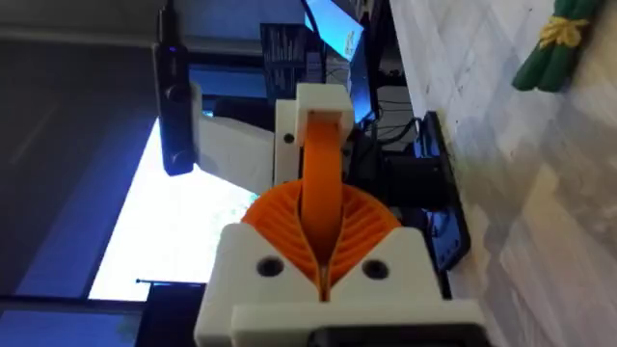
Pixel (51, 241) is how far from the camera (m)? Approx. 2.36 m
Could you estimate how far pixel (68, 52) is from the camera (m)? Approx. 3.39 m
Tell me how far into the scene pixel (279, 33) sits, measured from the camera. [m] Approx. 1.85 m
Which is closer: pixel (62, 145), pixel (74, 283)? Pixel (74, 283)
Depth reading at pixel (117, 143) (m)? Approx. 2.89 m
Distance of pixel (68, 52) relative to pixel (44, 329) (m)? Approx. 2.59 m
